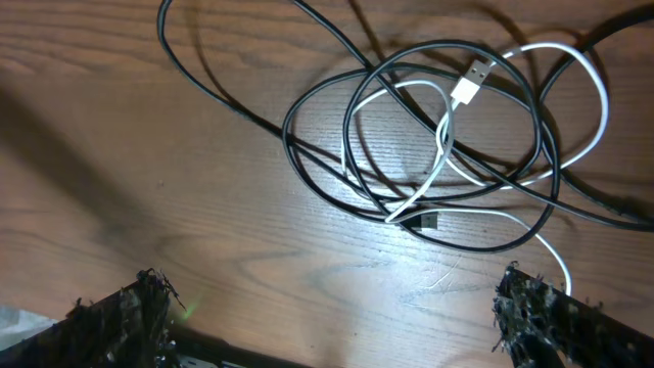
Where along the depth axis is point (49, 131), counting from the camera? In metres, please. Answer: 0.369 metres
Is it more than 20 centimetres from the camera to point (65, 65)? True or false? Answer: true
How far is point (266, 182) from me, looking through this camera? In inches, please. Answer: 12.3 inches
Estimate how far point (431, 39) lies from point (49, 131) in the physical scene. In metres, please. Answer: 0.410 metres
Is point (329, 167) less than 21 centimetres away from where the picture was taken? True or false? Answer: false
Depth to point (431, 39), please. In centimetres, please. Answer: 21.6 centimetres
